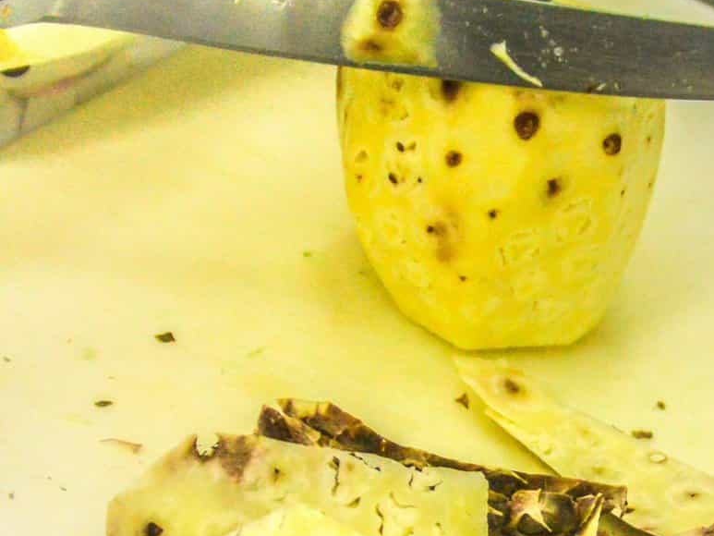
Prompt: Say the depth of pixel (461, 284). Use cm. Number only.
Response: 72.9

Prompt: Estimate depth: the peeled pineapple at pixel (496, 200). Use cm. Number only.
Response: 70.4

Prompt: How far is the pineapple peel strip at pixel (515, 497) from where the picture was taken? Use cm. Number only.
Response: 65.7

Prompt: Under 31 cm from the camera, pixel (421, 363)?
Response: No.

